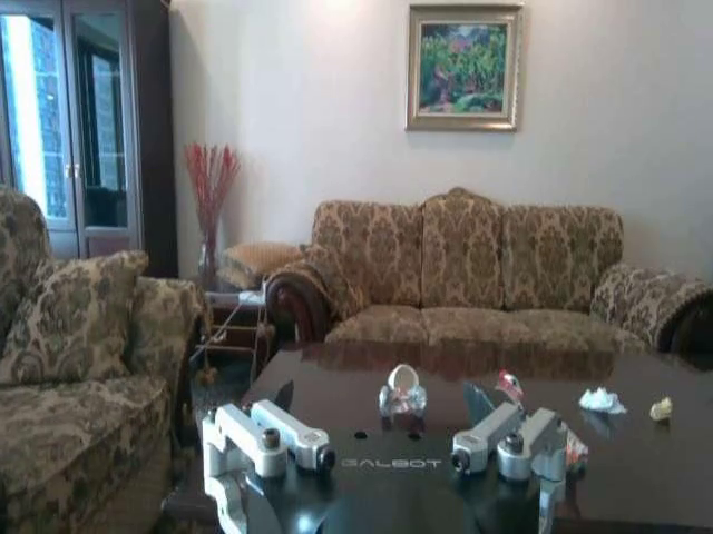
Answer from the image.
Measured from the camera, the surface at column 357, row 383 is 114.6 centimeters away.
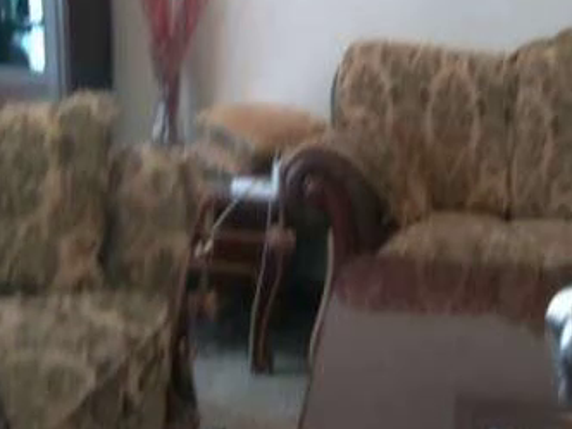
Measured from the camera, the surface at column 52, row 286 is 130.2 centimeters away.
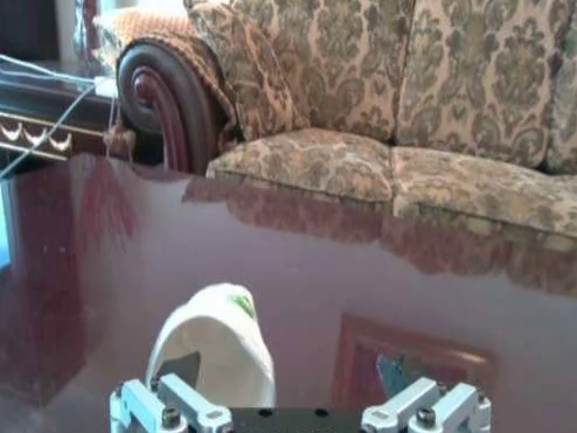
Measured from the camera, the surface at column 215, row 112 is 118.8 centimeters away.
